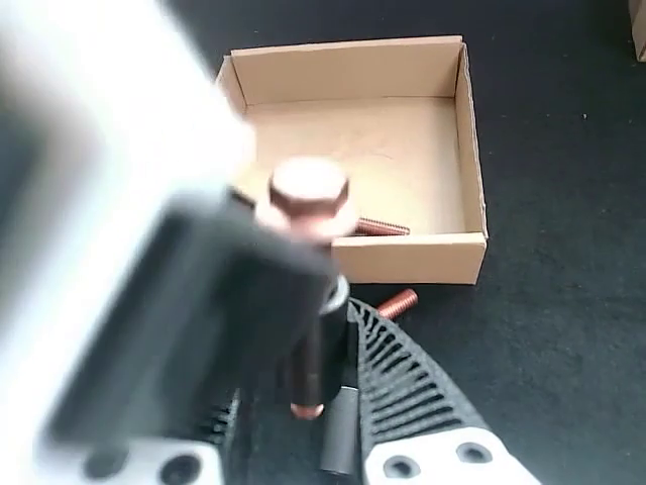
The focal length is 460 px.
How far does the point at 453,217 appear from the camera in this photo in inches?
10.34

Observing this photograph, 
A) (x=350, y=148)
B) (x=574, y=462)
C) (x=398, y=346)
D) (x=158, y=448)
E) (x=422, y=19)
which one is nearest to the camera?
(x=158, y=448)

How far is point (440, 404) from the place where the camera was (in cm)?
8.8

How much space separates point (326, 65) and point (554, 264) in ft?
0.637

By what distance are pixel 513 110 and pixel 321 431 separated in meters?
0.237

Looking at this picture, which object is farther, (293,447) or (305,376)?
(293,447)

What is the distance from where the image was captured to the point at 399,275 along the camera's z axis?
0.799ft

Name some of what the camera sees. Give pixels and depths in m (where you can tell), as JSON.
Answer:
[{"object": "sleeve", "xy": [341, 440]}, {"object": "cardboard box", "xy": [419, 258], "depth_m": 0.227}]

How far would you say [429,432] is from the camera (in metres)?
0.083

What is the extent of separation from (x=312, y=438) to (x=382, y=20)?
0.327m

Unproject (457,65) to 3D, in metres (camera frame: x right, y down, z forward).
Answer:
(0.095, -0.115, 0.310)

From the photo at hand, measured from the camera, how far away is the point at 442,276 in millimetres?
240

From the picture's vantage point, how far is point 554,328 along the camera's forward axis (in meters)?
0.223

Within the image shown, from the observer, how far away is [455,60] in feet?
1.012

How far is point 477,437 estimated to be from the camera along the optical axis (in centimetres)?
7.9

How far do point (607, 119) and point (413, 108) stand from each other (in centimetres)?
12.1

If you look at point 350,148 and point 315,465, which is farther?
point 350,148

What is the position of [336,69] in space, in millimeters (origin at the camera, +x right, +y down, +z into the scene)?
(13, -116, 320)
